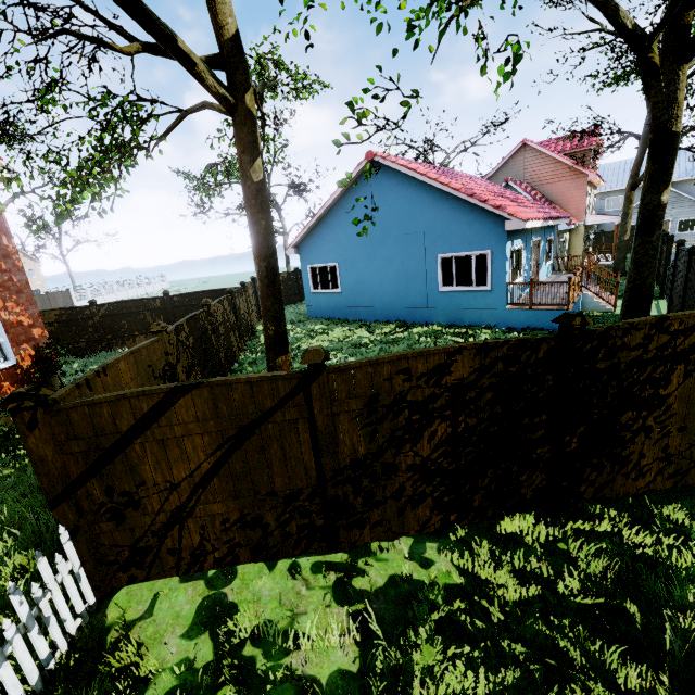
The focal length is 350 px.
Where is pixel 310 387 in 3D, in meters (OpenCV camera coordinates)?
(-0.40, 0.42, 3.71)

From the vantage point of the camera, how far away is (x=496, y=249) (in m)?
12.1

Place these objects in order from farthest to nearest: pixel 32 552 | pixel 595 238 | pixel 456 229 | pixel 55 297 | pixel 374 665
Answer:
1. pixel 55 297
2. pixel 595 238
3. pixel 456 229
4. pixel 32 552
5. pixel 374 665

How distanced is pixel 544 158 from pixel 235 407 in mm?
29946

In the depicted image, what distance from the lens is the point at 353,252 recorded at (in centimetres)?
1579

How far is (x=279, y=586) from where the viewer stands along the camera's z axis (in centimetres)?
393

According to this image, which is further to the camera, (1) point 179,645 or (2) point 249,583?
(2) point 249,583

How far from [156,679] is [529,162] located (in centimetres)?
3185

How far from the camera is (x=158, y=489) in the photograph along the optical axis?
151 inches

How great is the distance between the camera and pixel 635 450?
4434 millimetres

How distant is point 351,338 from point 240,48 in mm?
9349

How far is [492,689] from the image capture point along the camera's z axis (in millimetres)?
2898

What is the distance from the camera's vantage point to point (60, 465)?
356cm

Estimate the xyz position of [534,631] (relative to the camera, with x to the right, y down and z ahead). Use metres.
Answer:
(1.74, 2.64, 3.23)

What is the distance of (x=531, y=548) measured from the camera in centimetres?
398

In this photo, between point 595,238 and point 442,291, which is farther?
point 595,238

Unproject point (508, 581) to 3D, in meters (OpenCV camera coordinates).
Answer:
(1.73, 2.51, 3.72)

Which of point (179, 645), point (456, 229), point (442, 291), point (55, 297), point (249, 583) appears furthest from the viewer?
point (55, 297)

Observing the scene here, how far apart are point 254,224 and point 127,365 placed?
3.14 m

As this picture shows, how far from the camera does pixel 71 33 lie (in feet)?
16.0

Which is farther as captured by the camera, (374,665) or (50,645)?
(50,645)

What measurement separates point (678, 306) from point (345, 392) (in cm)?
1197

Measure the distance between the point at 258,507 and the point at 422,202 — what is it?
488 inches
